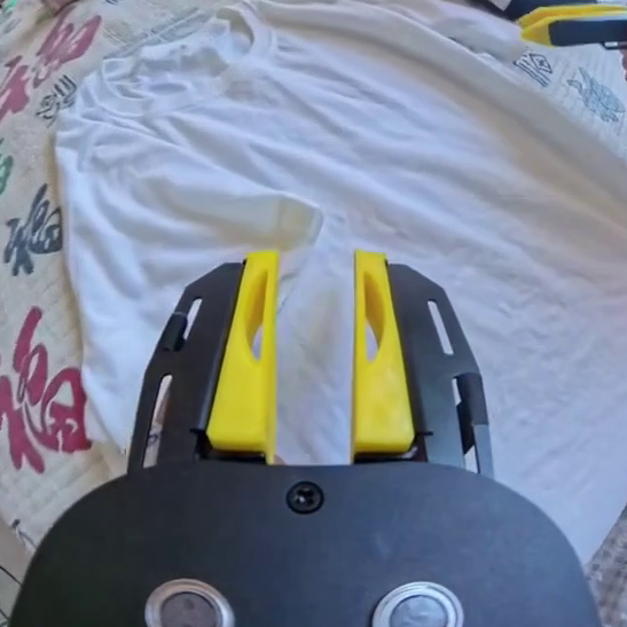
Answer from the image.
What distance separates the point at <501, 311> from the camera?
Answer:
18.3 centimetres
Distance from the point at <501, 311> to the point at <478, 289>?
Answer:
2.1 centimetres
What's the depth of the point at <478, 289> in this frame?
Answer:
18.5 centimetres
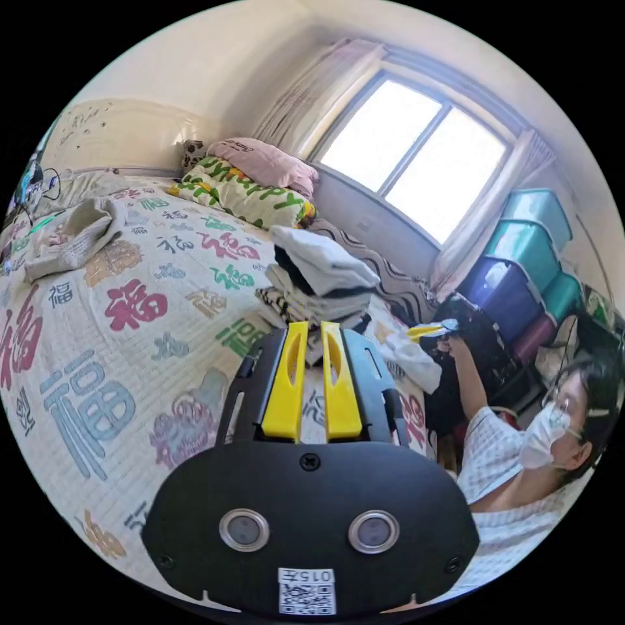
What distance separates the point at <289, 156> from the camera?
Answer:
88.0 centimetres
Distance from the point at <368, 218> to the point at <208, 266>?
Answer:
120.0 centimetres
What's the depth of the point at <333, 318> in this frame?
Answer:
36.4 centimetres
